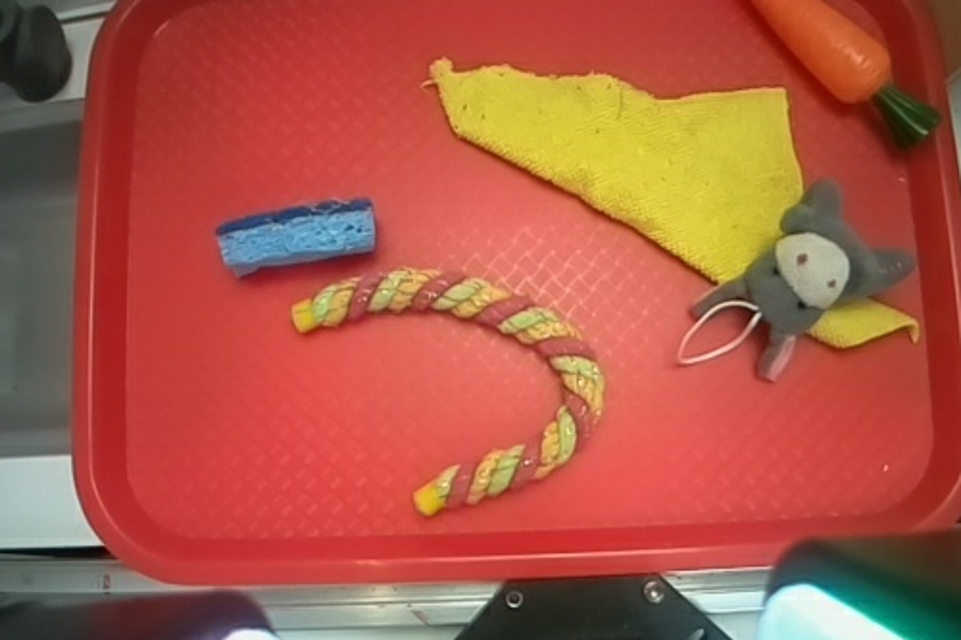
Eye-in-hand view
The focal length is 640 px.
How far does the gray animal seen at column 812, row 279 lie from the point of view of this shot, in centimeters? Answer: ~24.8 centimeters
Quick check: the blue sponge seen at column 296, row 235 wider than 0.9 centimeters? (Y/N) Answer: Y
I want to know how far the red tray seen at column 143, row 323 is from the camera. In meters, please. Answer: ~0.283 meters
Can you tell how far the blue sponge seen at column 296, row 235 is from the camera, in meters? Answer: ~0.264 meters
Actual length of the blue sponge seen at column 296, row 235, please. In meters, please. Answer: ~0.066 meters
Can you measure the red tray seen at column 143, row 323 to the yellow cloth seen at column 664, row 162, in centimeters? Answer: ~24.9 centimeters
